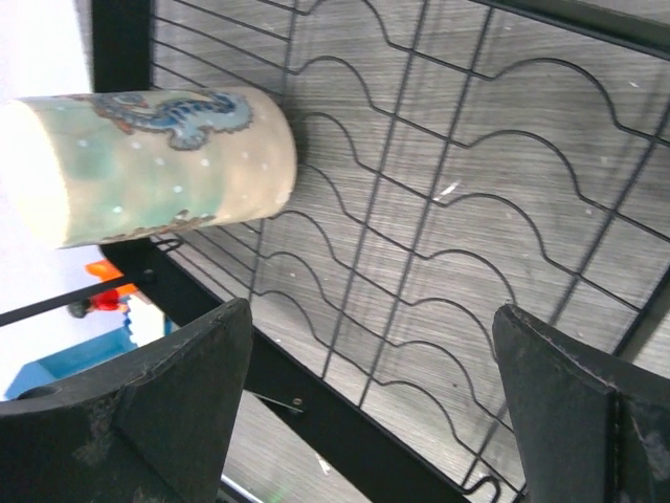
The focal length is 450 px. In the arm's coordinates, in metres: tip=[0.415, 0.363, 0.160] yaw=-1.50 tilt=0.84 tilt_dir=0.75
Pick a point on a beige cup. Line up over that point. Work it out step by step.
Beige cup: at (129, 165)
Where the gripper would land: (503, 244)
Offset right in the image ~ -0.149 m
Offset up in the image ~ 0.044 m
Image right, in the arm's axes = (cos(yaw), sin(yaw)) = (cos(-1.50), sin(-1.50)) = (0.071, -0.997)
Image up, in the arm's axes = (-sin(yaw), cos(yaw)) = (0.997, 0.071)
Move = offset right * image right + offset up * image up = -0.149 * (0.071, -0.997) + 0.044 * (0.997, 0.071) = (0.033, 0.152) m
New position = tip + move = (0.415, 0.363) + (0.033, 0.152) = (0.448, 0.515) m
Length of the move = sqrt(0.033**2 + 0.152**2) = 0.156 m
Already lined up (within 0.02 m)? 0.156 >= 0.02, so no
